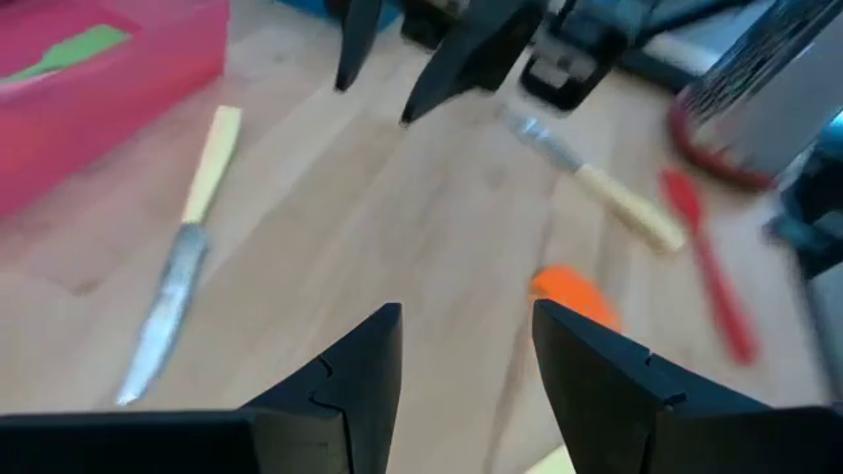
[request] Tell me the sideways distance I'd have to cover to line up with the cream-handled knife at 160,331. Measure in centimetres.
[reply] Left by 15.1 cm.
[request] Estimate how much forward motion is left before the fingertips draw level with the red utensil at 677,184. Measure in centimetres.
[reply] 32.1 cm.
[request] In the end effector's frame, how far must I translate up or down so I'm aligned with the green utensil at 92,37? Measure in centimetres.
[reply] Up by 9.5 cm.
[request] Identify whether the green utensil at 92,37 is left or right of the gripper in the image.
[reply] Left.
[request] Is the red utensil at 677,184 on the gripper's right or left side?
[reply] Right.
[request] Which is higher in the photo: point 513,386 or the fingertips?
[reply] The fingertips.
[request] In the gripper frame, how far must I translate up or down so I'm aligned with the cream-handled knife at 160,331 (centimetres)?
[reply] Down by 6.6 cm.
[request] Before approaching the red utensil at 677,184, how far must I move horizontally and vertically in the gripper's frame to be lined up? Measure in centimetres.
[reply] Right by 24.1 cm / down by 3.6 cm.
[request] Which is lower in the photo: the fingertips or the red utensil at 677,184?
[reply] The fingertips.
